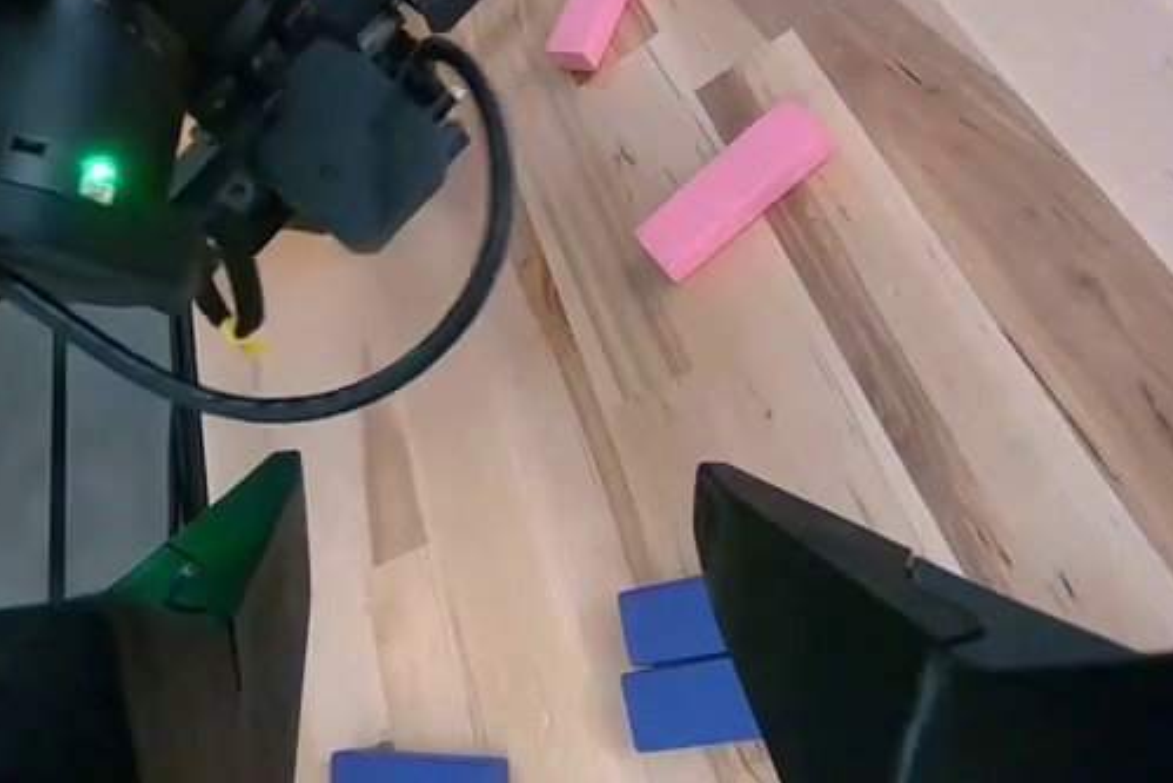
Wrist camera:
### Stitching this image onto the left end of a panorama, would the pink block at pixel 781,149 sit nearer the stitch line than the far edge?
yes

### In photo terms, if a rope tied to the pink block at pixel 781,149 is pulled rightwards, does the pink block at pixel 781,149 move toward the centre or away from the centre?
away from the centre

